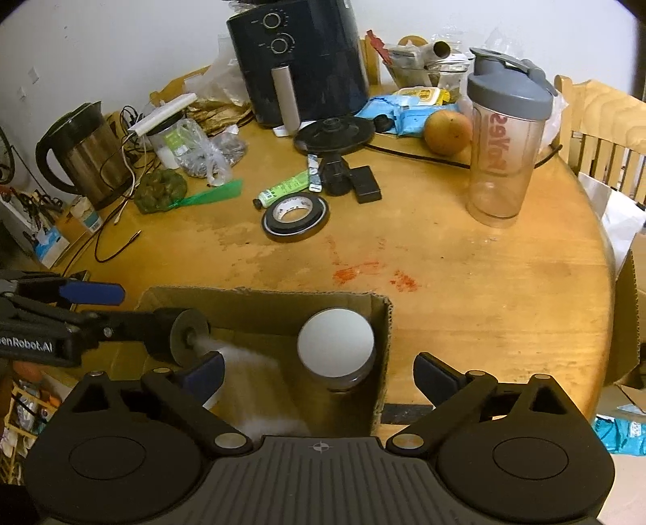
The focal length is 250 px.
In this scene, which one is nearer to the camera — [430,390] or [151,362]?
[430,390]

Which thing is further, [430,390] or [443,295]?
[443,295]

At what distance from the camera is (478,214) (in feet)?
0.755

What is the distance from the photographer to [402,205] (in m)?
0.263

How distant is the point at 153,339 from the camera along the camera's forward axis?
17.0 cm

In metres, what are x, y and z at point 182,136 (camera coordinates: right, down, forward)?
(-0.221, -0.219, 0.323)

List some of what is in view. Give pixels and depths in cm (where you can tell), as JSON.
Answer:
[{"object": "round table", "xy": [485, 283], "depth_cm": 19.9}, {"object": "tape roll", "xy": [295, 214], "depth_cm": 27.9}, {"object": "cardboard box", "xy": [263, 299], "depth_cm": 17.9}, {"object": "white-lidded jar", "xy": [335, 343]}]

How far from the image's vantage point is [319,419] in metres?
0.167

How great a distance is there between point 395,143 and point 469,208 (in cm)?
15.6

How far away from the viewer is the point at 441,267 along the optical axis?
0.216 metres

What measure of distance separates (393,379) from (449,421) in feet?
0.427

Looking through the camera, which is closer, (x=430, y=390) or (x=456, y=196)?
(x=430, y=390)

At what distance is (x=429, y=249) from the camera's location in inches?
8.95

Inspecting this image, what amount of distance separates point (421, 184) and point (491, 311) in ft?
0.553

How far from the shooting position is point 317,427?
164mm

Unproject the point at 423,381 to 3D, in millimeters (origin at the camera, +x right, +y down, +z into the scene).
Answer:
(52, 55, 111)

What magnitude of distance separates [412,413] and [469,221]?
0.654ft

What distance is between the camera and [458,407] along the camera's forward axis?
2.50 inches
